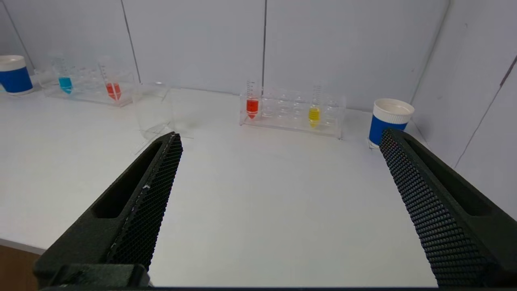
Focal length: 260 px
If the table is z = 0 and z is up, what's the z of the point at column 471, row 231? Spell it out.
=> Two hundred fifty-two millimetres.
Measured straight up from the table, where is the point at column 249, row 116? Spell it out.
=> Sixteen millimetres.
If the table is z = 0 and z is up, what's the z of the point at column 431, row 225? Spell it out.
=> Two hundred forty-one millimetres.
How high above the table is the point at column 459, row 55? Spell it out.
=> One hundred eighty-seven millimetres.
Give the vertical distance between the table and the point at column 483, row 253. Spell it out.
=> Two hundred fifty-one millimetres.
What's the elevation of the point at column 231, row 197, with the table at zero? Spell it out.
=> Zero millimetres.
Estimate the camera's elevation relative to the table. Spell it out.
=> Three hundred seven millimetres.
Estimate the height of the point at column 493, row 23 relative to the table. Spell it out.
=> Two hundred fifty-two millimetres.
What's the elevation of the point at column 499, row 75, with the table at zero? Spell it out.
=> One hundred ninety-one millimetres.
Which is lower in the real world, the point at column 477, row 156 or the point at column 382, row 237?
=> The point at column 382, row 237.
